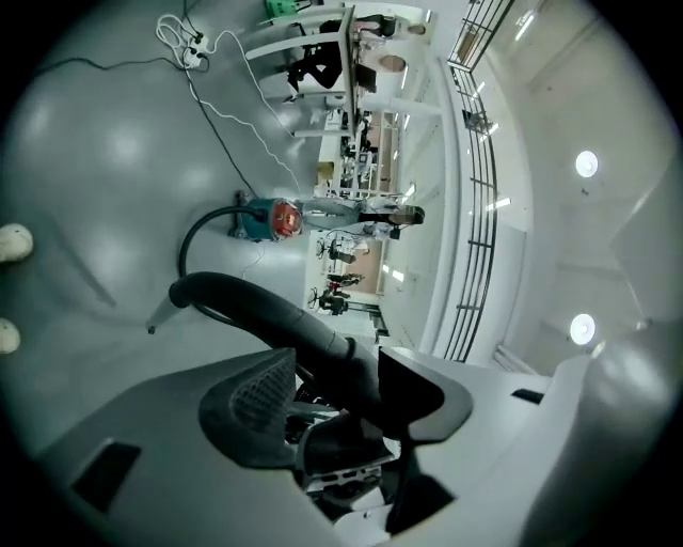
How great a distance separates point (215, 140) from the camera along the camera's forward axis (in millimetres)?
705

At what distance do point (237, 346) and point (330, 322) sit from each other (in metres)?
2.908

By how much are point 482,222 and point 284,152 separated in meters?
3.747

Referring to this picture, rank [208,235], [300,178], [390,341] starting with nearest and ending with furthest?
[208,235]
[300,178]
[390,341]

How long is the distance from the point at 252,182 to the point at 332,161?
2.283 meters

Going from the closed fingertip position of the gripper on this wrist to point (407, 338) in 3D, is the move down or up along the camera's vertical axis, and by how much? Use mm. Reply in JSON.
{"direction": "down", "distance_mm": 1814}

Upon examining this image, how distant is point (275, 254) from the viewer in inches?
73.48

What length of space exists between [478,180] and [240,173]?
13.614ft

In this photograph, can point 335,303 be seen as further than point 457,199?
Yes

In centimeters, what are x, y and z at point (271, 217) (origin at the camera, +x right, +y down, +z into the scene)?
(-45.3, -35.7, 100.6)

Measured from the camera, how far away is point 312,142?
7.503ft

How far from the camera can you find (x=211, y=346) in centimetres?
96.9

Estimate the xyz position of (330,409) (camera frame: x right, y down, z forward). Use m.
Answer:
(-0.129, 1.950, 1.855)

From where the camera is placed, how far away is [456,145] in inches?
90.85

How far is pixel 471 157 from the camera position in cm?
247.6

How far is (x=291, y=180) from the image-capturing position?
1.905 metres

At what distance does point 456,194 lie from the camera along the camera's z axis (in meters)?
2.455

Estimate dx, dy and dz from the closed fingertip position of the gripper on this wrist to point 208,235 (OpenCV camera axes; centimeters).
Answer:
(-85.3, -28.1, 75.7)

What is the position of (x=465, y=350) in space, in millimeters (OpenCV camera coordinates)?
(2913, 1853, 2948)

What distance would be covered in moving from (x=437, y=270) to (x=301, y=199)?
8.628 ft

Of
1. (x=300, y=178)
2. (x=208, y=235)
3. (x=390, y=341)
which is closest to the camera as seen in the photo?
(x=208, y=235)

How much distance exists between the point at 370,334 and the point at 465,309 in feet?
7.108

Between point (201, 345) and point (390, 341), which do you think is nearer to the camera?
point (201, 345)

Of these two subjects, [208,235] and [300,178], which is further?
[300,178]

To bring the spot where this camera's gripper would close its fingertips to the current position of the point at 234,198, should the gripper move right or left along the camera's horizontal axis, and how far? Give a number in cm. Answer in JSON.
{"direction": "left", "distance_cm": 79.9}

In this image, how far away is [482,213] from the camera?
101.84 inches

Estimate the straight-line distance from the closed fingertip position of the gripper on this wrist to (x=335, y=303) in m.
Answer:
4.595
